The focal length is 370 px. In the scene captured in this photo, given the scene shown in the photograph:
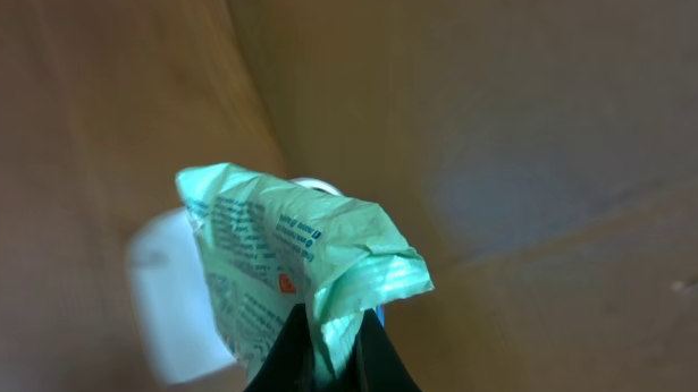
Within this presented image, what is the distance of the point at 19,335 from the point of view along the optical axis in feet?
0.619

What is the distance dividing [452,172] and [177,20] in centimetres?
29.9

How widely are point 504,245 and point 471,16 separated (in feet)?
0.459

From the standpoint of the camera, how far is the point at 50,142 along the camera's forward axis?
23.6 centimetres

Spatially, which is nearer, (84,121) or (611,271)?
(611,271)

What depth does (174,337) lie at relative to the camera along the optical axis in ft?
0.696

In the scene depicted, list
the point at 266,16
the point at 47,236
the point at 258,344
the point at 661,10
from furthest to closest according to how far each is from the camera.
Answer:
the point at 266,16 → the point at 47,236 → the point at 661,10 → the point at 258,344

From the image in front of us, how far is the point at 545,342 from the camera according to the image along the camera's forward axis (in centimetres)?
21.4

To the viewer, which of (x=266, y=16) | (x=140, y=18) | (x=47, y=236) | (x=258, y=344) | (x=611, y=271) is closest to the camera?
(x=258, y=344)

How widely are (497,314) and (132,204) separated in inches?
9.96

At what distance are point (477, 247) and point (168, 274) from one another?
0.615ft

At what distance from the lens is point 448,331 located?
0.856 ft

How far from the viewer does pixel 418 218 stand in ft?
0.876

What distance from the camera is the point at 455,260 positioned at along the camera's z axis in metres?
0.250

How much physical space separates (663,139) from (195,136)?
30.4 centimetres

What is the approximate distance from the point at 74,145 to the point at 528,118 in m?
0.288

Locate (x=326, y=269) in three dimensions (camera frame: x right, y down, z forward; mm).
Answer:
(-5, 15, 77)

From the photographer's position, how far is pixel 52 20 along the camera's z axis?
27.4 cm

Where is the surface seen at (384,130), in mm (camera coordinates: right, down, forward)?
(27, -50, 281)

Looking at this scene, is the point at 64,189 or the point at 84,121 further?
the point at 84,121

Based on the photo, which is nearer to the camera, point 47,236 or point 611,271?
point 611,271

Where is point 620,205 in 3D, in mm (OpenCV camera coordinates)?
(132, 5, 179)

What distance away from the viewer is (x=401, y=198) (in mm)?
276
